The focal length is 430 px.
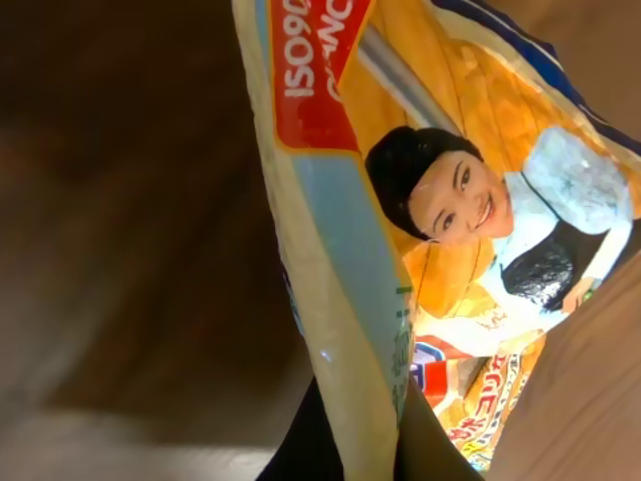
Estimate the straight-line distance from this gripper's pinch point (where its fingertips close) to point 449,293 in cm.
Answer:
3.1

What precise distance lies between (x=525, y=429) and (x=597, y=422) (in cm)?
8.5

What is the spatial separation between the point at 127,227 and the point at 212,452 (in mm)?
94

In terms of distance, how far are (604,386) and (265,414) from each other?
0.251 m

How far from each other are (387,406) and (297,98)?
4.7cm

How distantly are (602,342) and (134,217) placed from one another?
0.941 ft

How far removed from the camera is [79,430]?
0.478ft

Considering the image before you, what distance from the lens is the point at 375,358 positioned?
0.206 ft

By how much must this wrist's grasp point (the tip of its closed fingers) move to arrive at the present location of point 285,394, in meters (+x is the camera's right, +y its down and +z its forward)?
(-0.021, 0.029, 0.084)

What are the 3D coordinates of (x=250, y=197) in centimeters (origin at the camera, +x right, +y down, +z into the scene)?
(-2.3, -1.5, 14.9)

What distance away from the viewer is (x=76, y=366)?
140 mm

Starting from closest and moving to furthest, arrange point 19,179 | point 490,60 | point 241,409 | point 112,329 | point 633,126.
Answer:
point 490,60
point 19,179
point 112,329
point 241,409
point 633,126

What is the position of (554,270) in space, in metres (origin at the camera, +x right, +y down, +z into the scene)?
(0.057, 0.007, 0.101)

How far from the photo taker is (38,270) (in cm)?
12.9

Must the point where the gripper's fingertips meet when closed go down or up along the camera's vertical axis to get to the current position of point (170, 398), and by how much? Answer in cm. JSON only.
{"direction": "down", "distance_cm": 2.1}

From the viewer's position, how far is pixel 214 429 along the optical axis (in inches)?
6.63

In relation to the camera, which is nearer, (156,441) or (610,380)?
(156,441)

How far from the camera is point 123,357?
0.146 meters

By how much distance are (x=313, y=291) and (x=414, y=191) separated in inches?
1.34

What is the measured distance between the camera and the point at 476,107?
0.295ft

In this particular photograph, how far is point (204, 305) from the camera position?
0.153 meters

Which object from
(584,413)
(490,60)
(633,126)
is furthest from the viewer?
(584,413)

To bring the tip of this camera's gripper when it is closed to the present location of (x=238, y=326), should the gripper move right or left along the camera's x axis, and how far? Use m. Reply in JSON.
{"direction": "left", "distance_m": 0.037}

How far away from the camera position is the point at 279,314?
0.167 metres

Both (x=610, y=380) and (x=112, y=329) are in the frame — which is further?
(x=610, y=380)

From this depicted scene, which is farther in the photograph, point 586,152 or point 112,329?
point 112,329

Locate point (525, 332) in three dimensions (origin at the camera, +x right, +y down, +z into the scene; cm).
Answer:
(5.4, 2.4, 11.0)
